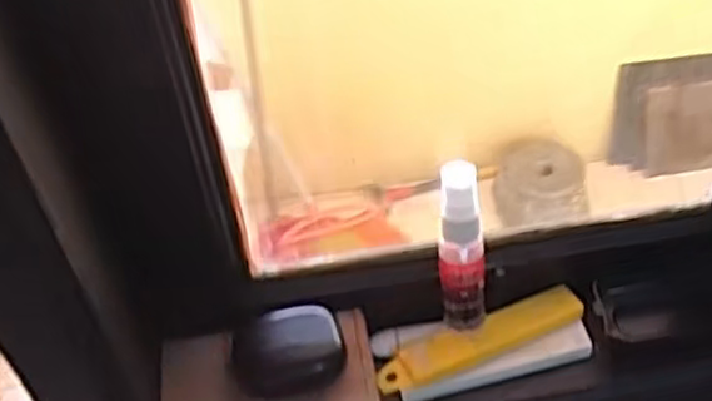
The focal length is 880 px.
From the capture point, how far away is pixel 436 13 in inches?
82.69

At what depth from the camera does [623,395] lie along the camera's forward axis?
1.656 feet

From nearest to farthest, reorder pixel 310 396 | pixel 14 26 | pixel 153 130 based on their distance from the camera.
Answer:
pixel 14 26 < pixel 153 130 < pixel 310 396

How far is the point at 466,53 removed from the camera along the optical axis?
2135mm

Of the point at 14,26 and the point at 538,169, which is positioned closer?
the point at 14,26

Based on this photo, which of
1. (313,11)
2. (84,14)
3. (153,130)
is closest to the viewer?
(84,14)

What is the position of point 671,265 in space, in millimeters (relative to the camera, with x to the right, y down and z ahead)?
(190, 39, 508)

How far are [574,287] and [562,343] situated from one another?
0.035 m

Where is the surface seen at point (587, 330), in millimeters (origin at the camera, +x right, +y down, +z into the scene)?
(137, 77, 505)

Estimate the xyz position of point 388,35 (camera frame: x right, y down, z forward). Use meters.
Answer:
(0.084, -0.389, 2.118)

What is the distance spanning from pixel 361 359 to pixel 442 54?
172.8 cm

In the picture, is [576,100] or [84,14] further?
[576,100]

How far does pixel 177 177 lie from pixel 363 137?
1.739 meters

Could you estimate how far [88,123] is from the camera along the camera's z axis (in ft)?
1.270

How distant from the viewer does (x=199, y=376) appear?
1.587 feet

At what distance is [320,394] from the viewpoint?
474 millimetres

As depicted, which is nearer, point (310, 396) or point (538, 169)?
point (310, 396)

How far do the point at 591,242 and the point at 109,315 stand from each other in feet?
0.877

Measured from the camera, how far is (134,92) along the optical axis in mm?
412

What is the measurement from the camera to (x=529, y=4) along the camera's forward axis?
6.764ft

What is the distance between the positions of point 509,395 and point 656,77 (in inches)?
67.55

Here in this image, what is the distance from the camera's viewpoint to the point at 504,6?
2.076 metres

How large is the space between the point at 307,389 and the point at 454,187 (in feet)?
0.438
